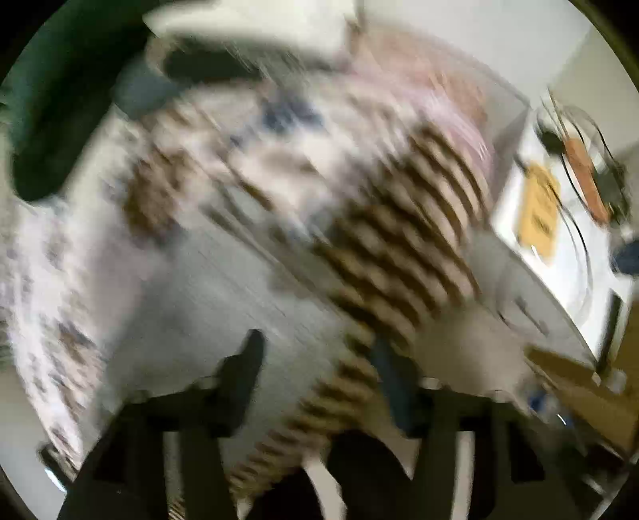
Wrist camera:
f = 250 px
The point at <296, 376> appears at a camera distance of 251mm.
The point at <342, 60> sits 256mm from the camera.
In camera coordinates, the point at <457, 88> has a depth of 301mm.
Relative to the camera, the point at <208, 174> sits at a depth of 264mm.
